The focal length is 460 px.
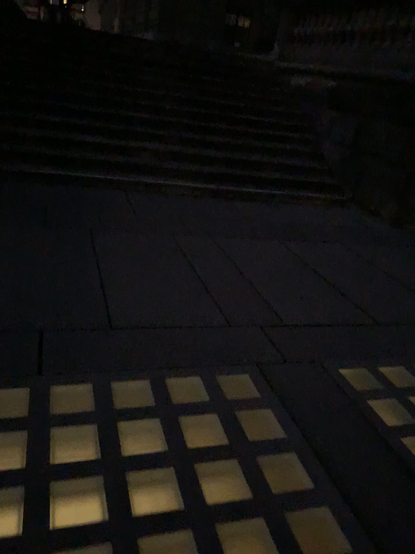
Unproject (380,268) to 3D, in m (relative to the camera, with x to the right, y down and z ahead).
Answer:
(1.64, -0.02, 4.30)

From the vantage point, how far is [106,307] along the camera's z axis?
2793mm

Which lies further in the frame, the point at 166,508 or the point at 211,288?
the point at 211,288

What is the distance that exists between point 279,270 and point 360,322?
0.86 meters

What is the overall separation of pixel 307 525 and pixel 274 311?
163 cm

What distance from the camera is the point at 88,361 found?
2291 millimetres

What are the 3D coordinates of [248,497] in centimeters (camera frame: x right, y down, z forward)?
(16, 85, 172)

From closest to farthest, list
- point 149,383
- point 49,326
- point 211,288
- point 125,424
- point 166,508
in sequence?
point 166,508, point 125,424, point 149,383, point 49,326, point 211,288

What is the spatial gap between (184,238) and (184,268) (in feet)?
2.26

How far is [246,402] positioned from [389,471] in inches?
26.6

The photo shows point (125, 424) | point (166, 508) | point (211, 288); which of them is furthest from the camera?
point (211, 288)

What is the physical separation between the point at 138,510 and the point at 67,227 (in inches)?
110

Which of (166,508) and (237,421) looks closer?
(166,508)

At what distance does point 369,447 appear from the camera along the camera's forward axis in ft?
6.74

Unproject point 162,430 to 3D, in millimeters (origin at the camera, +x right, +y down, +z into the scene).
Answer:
(-191, 681, 1951)

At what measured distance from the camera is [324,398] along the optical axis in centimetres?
232

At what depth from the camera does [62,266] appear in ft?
10.5

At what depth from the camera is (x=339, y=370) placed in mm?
2592

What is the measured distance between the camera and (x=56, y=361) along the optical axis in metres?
2.25

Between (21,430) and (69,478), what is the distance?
33cm

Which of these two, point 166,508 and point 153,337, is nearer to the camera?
point 166,508

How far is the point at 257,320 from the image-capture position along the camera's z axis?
2.98 meters

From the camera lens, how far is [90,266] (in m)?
3.28
